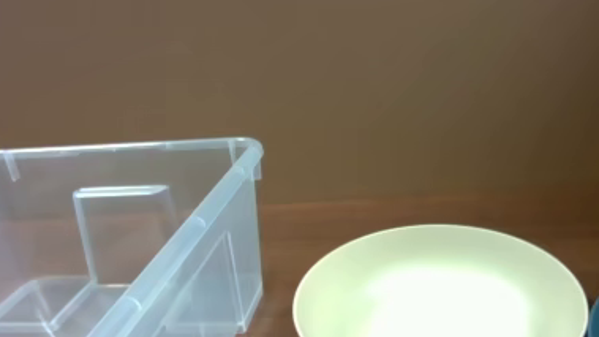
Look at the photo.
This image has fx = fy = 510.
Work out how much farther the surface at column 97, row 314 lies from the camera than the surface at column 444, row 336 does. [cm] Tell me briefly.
Close to 9.8 centimeters.
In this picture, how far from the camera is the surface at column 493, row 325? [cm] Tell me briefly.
Its depth is about 37.4 centimeters.
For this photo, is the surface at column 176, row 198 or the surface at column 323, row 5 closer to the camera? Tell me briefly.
The surface at column 176, row 198, I think.
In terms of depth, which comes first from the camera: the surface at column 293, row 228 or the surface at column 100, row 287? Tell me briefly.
That's the surface at column 100, row 287.
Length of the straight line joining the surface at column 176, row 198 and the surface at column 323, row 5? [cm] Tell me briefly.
I get 25.9 centimeters.
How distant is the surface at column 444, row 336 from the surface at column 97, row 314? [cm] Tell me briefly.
30.5 centimeters
